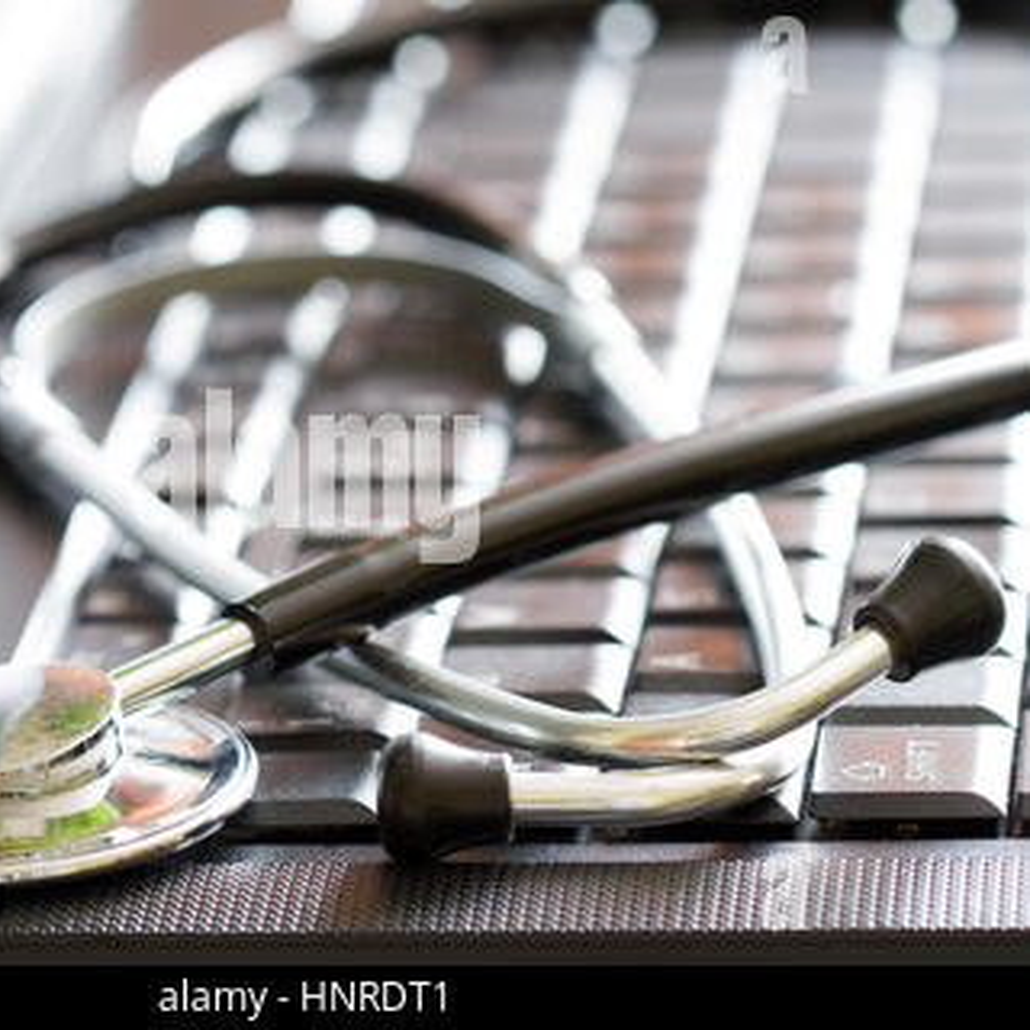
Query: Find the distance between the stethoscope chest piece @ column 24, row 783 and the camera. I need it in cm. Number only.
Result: 37.4
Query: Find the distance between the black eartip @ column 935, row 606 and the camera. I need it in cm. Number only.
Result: 38.7
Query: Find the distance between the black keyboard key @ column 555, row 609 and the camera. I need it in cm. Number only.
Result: 42.3
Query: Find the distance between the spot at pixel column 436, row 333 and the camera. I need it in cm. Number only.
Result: 50.9
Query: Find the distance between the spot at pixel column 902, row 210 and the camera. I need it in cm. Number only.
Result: 53.0
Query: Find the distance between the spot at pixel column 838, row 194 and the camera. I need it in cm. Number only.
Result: 53.9
